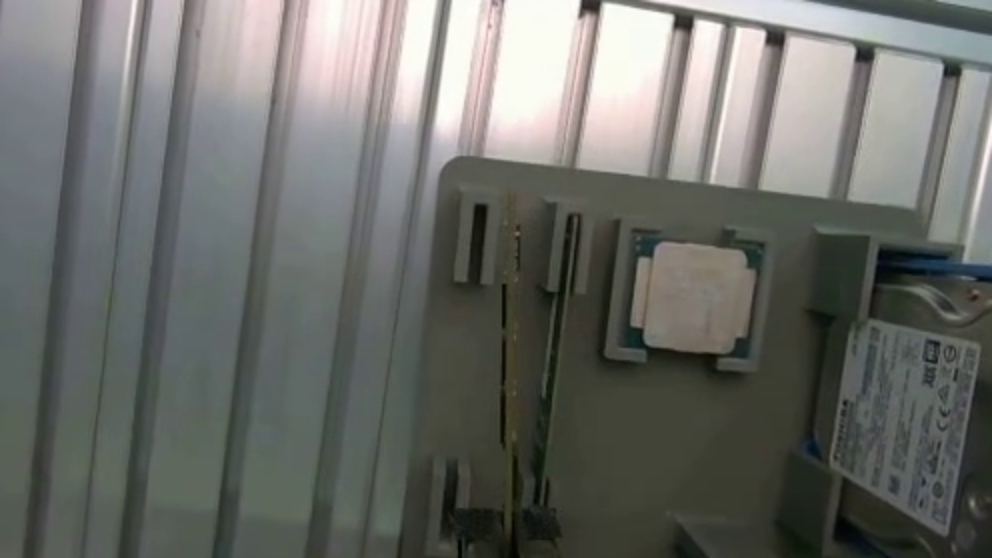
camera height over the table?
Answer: Around 13.0 inches.
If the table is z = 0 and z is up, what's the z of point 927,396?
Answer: Around 3.3 inches.
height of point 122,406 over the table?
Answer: Around 0.0 inches.
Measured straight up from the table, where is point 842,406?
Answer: Around 1.3 inches.
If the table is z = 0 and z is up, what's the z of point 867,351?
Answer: Around 1.8 inches.
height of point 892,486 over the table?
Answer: Around 2.8 inches.
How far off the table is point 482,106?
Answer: Around 0.0 inches.
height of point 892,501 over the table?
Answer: Around 2.9 inches.
